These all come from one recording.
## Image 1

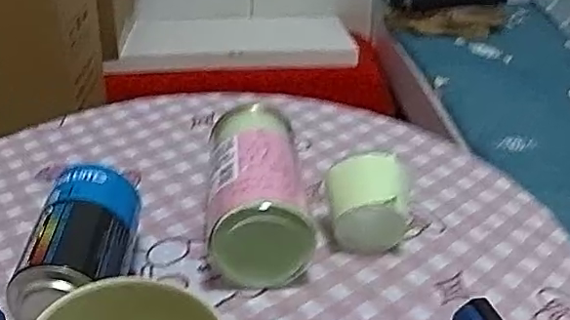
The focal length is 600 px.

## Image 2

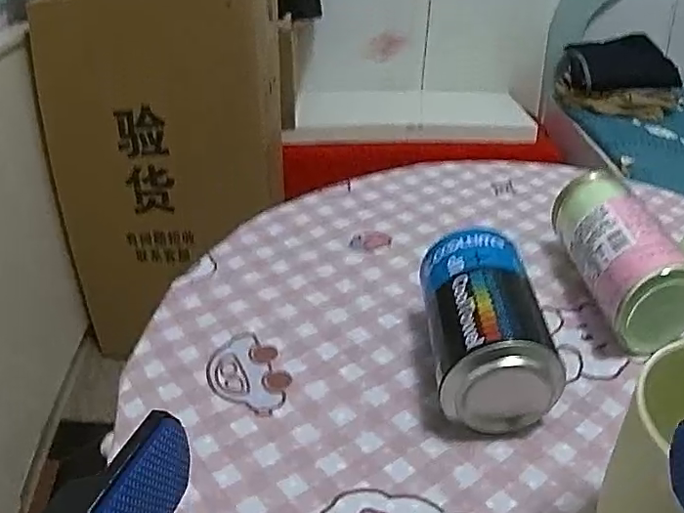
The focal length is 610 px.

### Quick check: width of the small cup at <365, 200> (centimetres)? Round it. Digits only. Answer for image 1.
5

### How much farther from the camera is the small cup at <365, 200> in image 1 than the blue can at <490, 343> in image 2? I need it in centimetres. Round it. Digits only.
10

